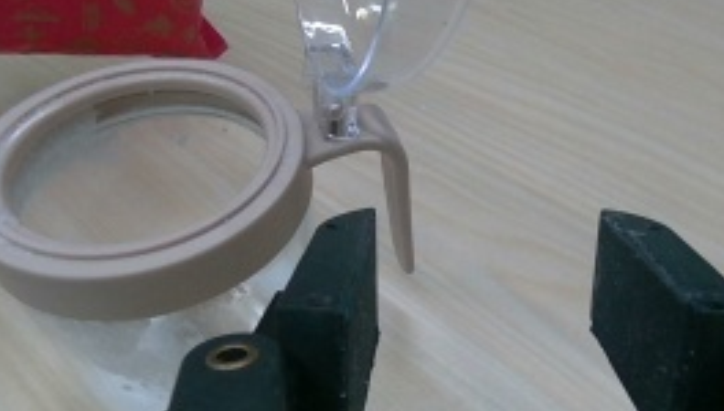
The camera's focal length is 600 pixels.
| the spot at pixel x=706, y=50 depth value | 348 mm. |
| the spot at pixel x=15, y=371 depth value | 216 mm. |
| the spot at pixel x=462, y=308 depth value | 223 mm. |
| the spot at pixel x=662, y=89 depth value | 321 mm. |
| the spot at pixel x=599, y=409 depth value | 192 mm. |
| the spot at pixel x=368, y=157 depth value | 283 mm. |
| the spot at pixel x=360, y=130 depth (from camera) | 162 mm. |
